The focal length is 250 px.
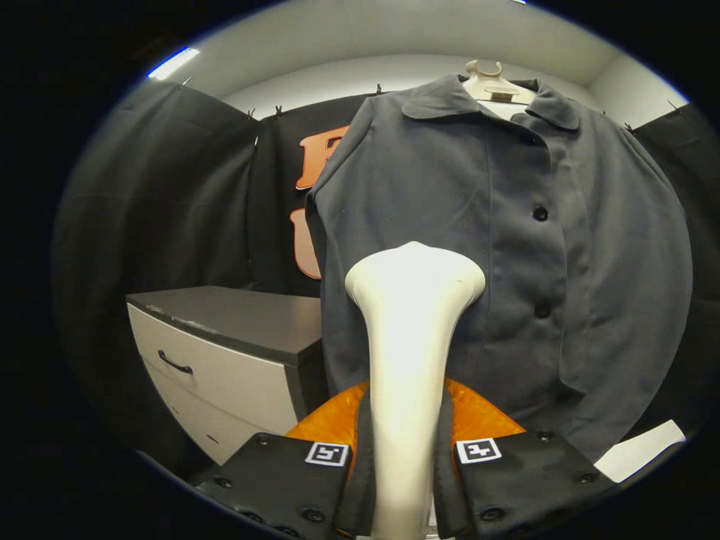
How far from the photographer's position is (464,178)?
212 millimetres

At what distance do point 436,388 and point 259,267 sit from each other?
117.3cm

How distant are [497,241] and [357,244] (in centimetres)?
13.2

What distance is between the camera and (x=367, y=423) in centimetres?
8.8

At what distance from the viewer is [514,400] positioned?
16.4cm

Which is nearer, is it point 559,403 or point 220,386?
point 559,403

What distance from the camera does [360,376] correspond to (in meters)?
0.213

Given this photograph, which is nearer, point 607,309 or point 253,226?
point 607,309

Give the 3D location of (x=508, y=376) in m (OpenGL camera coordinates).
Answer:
(0.130, -0.111, -0.172)

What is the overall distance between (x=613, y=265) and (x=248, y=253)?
1282mm

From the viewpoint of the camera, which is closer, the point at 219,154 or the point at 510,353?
the point at 510,353

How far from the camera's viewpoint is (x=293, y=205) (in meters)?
1.063

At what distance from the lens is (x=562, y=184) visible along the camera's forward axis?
0.171 metres

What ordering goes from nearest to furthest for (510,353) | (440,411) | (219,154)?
(440,411)
(510,353)
(219,154)

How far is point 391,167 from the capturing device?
0.792ft

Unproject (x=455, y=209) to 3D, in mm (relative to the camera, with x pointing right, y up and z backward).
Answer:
(88, 67, -214)

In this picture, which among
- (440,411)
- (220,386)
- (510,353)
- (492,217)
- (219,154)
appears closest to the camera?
(440,411)

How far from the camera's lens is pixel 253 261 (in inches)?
45.07

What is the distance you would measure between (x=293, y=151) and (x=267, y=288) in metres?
0.778

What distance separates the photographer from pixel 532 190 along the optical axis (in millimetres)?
184

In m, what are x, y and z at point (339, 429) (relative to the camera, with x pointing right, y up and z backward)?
(-0.013, -0.077, -0.084)

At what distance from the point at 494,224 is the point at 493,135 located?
0.123 meters

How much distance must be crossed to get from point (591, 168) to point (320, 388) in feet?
1.446
